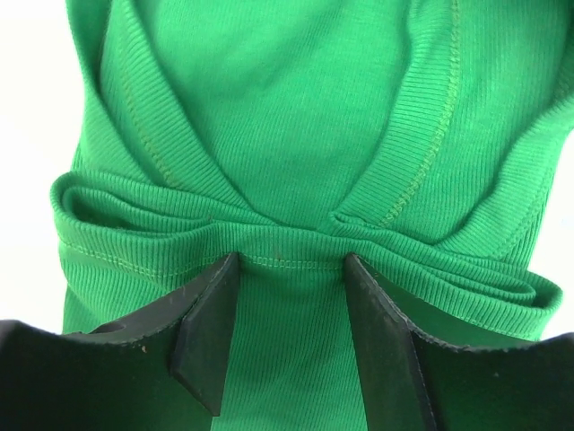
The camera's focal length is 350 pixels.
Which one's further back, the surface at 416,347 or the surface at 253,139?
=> My answer is the surface at 253,139.
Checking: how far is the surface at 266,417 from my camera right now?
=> It's about 6.0 in away.
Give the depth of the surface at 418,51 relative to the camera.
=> The camera is 5.2 in from the surface at 418,51.
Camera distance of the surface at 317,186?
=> Roughly 5.6 in.
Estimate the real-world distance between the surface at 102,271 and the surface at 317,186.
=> ~3.6 in
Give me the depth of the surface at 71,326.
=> The depth is 6.2 in.
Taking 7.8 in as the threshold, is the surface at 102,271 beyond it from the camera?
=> no
